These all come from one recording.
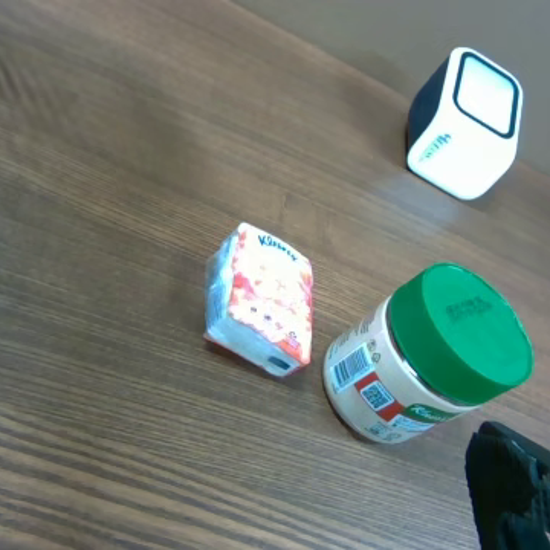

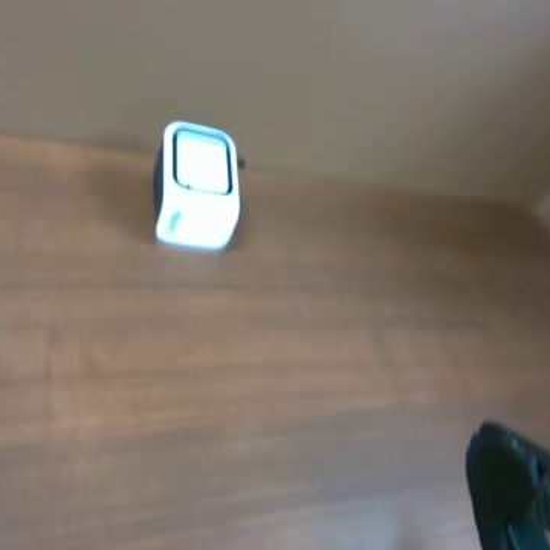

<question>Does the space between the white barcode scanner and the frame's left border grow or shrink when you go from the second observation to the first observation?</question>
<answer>grow</answer>
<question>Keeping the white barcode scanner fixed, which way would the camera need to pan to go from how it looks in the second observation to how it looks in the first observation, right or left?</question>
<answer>left</answer>
